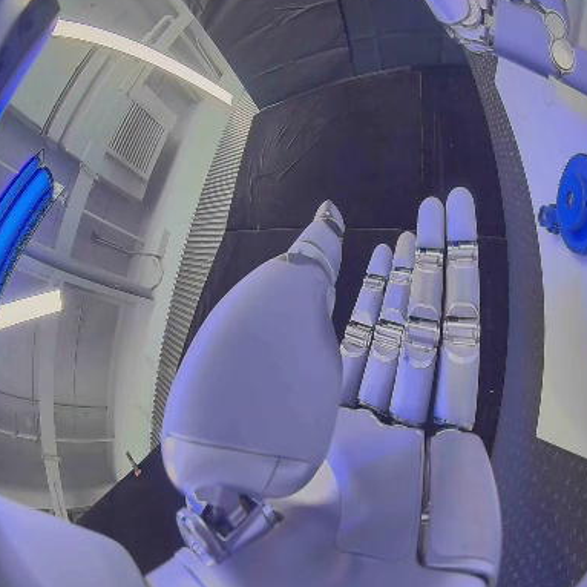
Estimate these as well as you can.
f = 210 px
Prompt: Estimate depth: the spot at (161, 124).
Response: It's about 1.738 m away.

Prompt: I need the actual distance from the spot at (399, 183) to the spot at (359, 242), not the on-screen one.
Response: Around 0.231 m, point to point.

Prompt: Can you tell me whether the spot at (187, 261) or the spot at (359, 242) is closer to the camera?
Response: Should be the spot at (359, 242).

